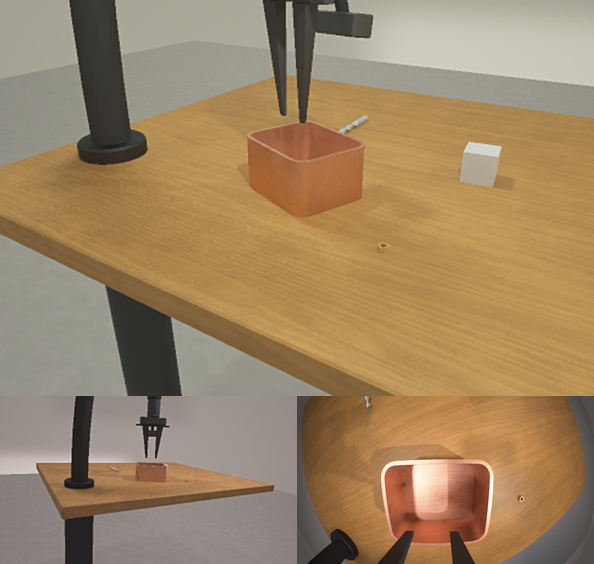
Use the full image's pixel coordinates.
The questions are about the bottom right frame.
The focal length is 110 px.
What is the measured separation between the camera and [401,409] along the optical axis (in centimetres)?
15.0

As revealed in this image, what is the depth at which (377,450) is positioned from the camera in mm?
157

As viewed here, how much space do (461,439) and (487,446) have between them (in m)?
0.043

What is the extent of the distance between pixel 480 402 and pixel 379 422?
0.171m

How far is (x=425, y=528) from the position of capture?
0.480 ft

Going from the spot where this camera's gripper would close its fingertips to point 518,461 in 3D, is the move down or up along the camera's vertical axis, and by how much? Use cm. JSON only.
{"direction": "up", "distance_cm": 7.5}

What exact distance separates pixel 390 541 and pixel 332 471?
192 millimetres

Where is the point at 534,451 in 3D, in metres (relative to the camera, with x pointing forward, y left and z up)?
(0.168, -0.171, 0.054)

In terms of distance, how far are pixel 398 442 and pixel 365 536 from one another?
202 mm

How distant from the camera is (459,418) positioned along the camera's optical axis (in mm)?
156

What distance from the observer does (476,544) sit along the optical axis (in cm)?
18.7

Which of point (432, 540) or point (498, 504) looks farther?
point (498, 504)

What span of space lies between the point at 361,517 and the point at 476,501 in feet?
0.690

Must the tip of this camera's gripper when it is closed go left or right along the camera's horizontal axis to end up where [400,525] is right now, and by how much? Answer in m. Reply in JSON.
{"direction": "left", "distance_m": 0.049}

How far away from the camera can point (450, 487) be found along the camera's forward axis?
167 mm

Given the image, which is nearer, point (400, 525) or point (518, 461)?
point (400, 525)

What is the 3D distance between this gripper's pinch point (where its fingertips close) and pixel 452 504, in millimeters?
87

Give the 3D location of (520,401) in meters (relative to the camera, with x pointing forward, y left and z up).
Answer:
(0.153, -0.150, 0.156)

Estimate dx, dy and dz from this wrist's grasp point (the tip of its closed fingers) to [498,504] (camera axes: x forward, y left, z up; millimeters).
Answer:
(91, -101, 3)

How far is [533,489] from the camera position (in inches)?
7.00

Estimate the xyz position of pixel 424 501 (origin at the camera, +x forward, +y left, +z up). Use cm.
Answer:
(16.8, 3.1, -3.2)

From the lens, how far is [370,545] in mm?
181

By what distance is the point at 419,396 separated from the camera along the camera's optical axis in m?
0.148

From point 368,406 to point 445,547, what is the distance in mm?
292
